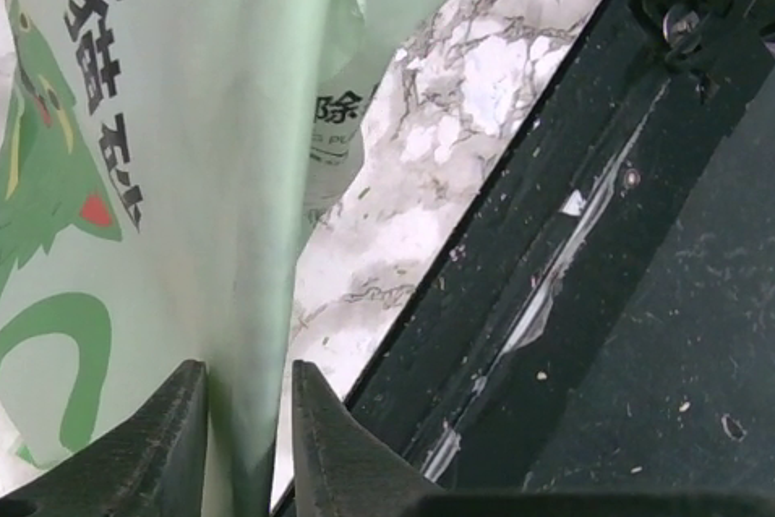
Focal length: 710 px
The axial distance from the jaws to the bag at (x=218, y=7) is 3.6 centimetres.
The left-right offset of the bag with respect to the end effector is 0.4 centimetres left.
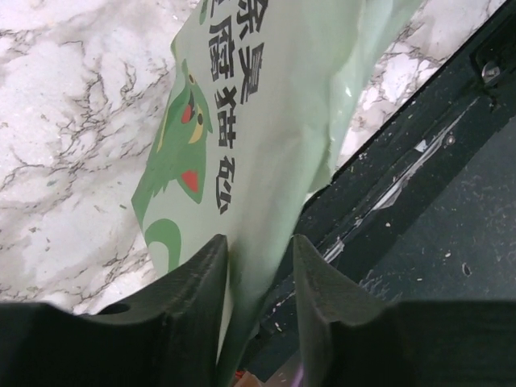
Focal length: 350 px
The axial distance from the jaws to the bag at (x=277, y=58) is 2.6 centimetres.
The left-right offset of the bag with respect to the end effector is 0.8 centimetres right.
